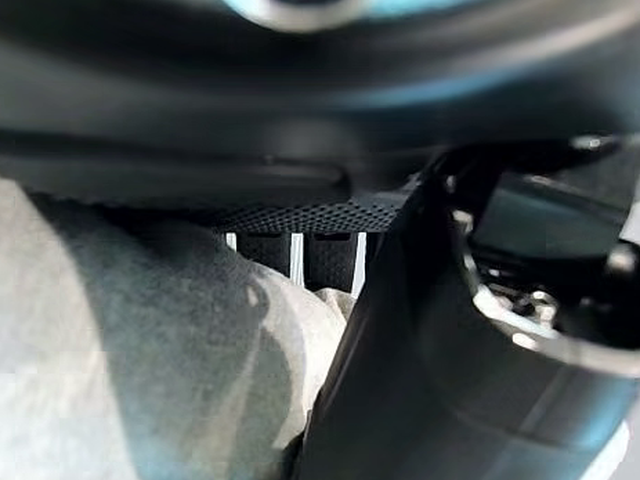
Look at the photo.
**Is pixel 266,443 more remote from the camera than pixel 447,289? Yes or no?**
yes

**Distance between pixel 266,443 and pixel 626,192 please
Answer in centimeters.**
about 7.4 centimetres

**Taking pixel 100,179 as the reference, how far behind it is pixel 270,339 in depth, in centimeters?**
about 2.2 centimetres

**Estimate the camera's range to pixel 626,192. Answer in centimeters.**
about 6.3 centimetres

**What's the z-distance of pixel 396,177 from the camera, in centimeters?**
about 6.7 centimetres

